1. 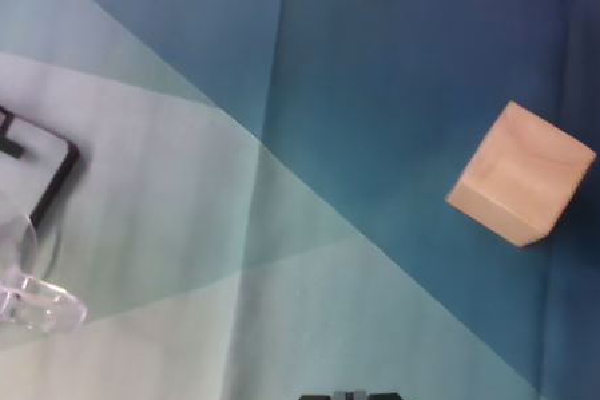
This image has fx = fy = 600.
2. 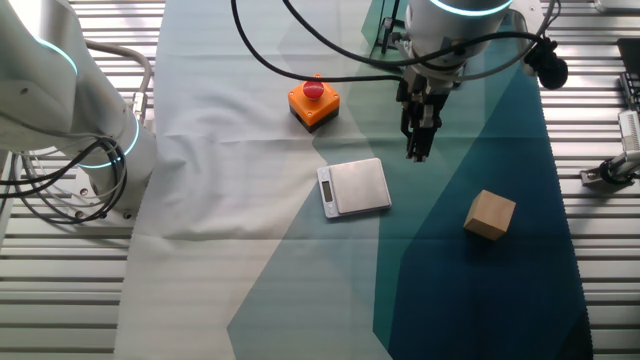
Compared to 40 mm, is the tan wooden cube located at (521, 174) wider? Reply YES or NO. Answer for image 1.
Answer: YES
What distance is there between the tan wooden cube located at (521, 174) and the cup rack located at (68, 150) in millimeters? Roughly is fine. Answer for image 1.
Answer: 297 mm
